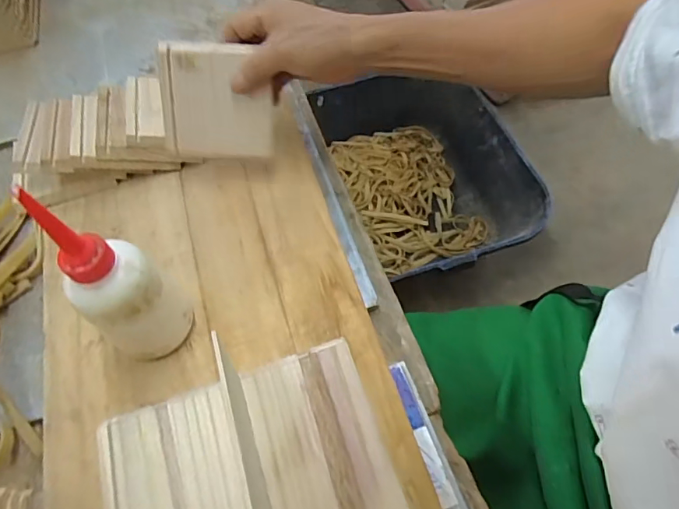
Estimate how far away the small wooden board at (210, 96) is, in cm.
41.6
